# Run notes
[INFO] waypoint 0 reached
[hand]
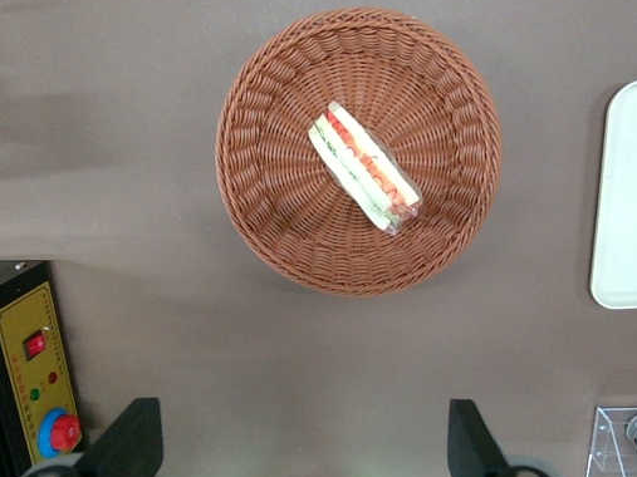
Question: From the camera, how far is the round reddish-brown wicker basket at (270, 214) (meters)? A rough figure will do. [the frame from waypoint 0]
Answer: It's roughly 0.56 m from the lens.

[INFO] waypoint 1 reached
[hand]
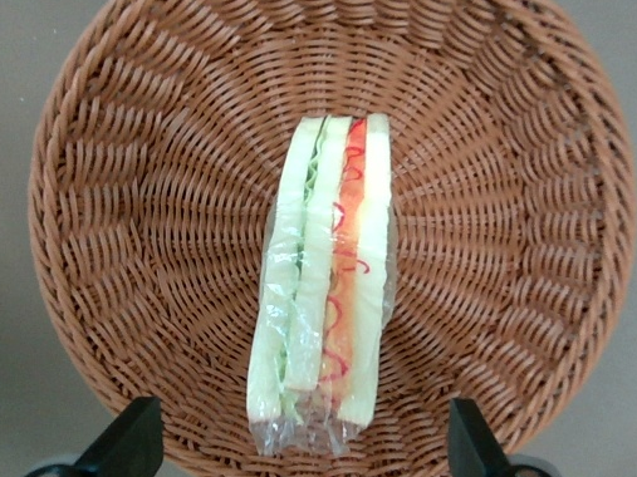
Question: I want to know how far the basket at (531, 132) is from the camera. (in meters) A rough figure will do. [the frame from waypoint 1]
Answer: I'd say 0.24 m.

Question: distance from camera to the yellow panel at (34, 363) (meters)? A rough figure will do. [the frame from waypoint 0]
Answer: Close to 0.57 m.

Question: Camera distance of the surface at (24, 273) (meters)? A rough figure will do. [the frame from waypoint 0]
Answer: 0.57 m from the camera.

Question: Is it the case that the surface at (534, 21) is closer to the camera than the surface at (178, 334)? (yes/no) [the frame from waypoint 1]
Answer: yes

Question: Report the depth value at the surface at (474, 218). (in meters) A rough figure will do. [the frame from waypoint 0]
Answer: About 0.51 m.

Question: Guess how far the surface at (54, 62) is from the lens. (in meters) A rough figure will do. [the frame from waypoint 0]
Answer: Estimated at 0.55 m.

